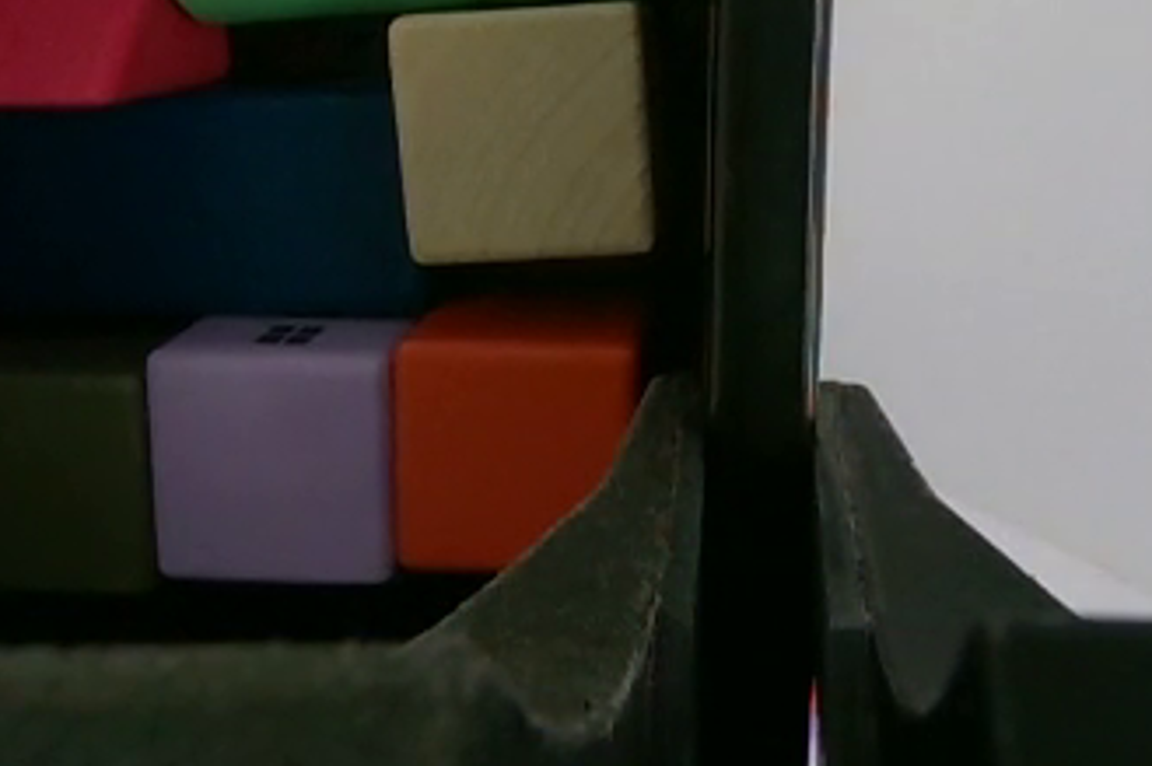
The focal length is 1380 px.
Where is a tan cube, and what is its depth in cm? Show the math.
Location: (516, 103)
Endpoints: (513, 12), (529, 260)
Size in pixels = √((529 - 513)² + (260 - 12)²) = 249 px
Actual size ≈ 2.9 cm
Distance from the camera = focal length × actual size / size in pixels = 1380 × 2.9 / 249 = 16.1 cm
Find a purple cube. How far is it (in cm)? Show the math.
Location: (267, 410)
Endpoints: (270, 577), (279, 319)
Size in pixels = √((279 - 270)² + (577 - 319)²) = 258 px
Actual size ≈ 3.3 cm
Distance from the camera = focal length × actual size / size in pixels = 1380 × 3.3 / 258 = 17.7 cm
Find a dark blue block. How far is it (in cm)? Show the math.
Location: (229, 201)
Endpoints: (199, 92), (199, 313)
Size in pixels = 313 - 92 = 221 px
Actual size ≈ 3.0 cm
Distance from the camera = focal length × actual size / size in pixels = 1380 × 3.0 / 221 = 18.7 cm
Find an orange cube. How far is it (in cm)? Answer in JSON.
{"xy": [516, 389], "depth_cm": 16.6}
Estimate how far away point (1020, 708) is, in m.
0.033
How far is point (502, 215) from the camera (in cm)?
16.3
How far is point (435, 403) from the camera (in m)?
0.167
